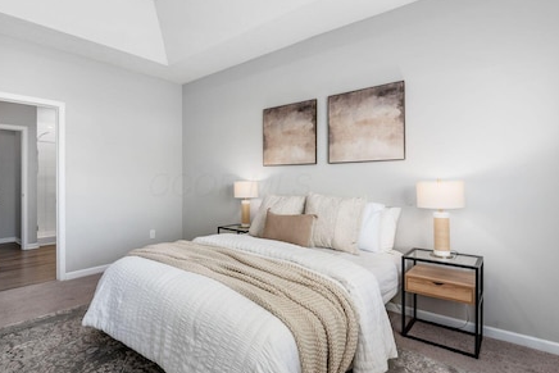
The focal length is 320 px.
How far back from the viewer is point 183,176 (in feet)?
15.9

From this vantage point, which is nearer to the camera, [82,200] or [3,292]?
[3,292]

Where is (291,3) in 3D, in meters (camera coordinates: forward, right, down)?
(2.84, 0.08, -1.59)

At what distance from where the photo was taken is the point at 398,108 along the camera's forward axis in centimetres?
303

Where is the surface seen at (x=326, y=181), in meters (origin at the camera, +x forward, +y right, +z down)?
(3.47, 0.45, -0.05)

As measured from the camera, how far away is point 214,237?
9.76 feet

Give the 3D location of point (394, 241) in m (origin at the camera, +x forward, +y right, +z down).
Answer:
(3.06, 0.98, 0.49)

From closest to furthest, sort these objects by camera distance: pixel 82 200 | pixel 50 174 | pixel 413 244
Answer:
pixel 413 244, pixel 82 200, pixel 50 174

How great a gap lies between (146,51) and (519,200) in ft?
12.6

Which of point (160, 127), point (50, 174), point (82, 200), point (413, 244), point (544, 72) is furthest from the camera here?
point (50, 174)

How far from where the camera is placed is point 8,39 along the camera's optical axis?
2953 mm

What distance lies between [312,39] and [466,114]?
1.67 meters

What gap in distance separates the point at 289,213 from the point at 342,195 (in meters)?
0.59

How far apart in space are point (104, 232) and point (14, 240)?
3.21 meters

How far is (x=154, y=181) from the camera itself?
176 inches

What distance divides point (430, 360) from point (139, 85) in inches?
169

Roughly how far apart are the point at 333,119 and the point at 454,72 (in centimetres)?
103

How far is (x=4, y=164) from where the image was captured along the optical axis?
210 inches

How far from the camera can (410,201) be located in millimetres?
3010

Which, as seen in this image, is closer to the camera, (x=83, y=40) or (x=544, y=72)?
(x=544, y=72)

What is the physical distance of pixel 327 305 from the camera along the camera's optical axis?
168 cm

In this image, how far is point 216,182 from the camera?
14.5ft

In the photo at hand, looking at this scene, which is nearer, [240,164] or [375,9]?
[375,9]
